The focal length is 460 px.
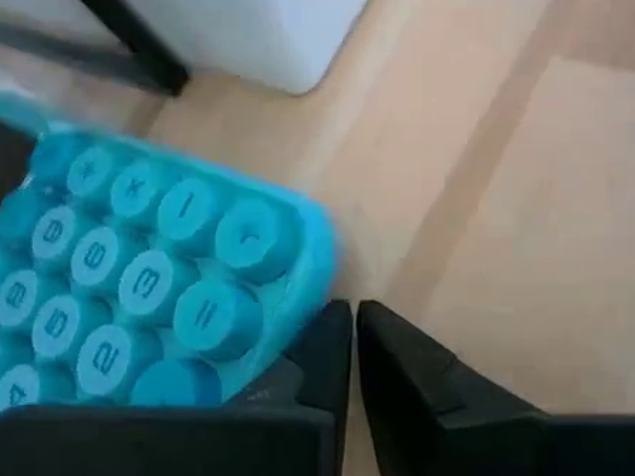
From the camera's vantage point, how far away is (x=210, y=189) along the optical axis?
4.53 inches

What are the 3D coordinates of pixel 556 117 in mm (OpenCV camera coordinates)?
(65, -33, 126)

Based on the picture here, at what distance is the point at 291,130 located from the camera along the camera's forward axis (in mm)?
155

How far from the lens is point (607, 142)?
11.9 cm

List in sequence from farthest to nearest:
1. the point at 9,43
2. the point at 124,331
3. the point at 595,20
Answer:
the point at 9,43, the point at 595,20, the point at 124,331

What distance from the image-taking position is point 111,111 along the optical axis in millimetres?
191

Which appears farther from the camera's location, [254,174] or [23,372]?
[254,174]

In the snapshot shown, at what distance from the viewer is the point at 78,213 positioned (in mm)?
129

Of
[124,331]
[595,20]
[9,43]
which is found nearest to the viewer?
[124,331]

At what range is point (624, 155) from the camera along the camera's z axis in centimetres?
11.6

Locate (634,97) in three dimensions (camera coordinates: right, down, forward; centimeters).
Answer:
(8.3, -3.7, 12.0)

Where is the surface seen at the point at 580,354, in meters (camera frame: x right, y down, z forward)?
(0.060, 0.027, 0.104)

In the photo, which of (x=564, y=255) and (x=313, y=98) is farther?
(x=313, y=98)

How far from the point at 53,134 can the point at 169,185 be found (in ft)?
0.174

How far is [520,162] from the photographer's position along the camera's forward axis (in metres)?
0.124

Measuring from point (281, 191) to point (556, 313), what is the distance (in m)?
0.072

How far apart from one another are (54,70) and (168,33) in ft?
0.313

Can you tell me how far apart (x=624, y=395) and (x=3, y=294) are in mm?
159

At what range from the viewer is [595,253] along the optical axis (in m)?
0.110

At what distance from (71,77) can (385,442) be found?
0.209 meters

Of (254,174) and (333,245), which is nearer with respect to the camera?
(333,245)

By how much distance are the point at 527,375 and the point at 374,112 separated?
8.7cm

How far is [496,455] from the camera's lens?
0.036m
